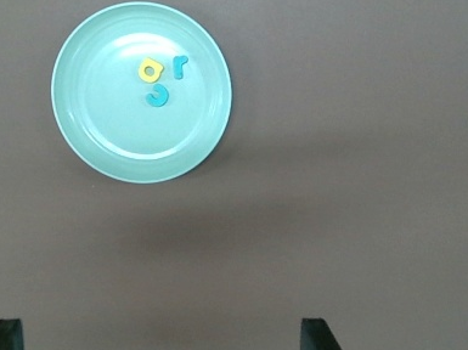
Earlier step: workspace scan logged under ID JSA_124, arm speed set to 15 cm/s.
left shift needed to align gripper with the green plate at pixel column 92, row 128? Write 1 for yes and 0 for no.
1
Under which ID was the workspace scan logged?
The workspace scan was logged under ID JSA_124.
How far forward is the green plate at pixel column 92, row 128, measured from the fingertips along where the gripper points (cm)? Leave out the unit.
37.6
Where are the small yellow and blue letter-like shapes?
The small letter-like shapes are on the turquoise plate.
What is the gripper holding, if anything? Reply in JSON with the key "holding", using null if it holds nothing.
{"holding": null}
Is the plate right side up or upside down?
Right side up
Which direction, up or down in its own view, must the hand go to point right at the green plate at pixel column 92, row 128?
up
